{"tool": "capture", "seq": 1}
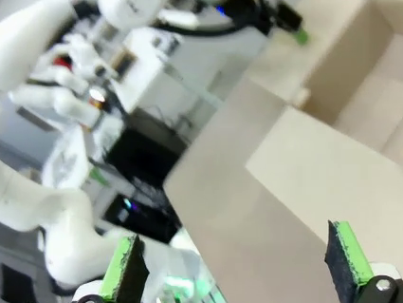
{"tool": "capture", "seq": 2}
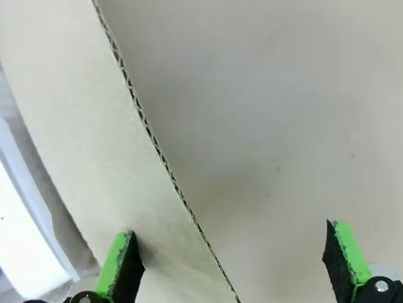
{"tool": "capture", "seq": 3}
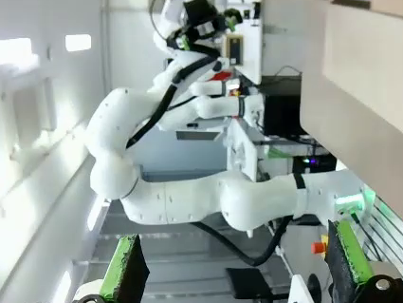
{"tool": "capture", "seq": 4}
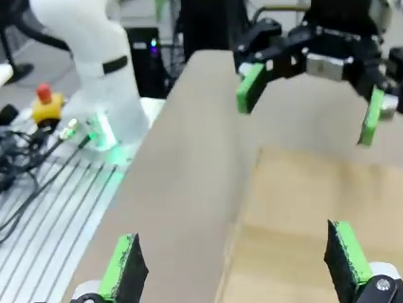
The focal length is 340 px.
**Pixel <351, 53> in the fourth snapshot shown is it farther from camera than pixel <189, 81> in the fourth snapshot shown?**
No

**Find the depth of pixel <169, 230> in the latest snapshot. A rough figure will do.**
About 0.4m

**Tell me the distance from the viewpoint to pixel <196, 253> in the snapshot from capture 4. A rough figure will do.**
About 0.4m

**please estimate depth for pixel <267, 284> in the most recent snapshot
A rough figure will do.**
About 0.2m

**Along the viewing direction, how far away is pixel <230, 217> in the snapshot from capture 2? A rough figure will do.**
About 0.3m

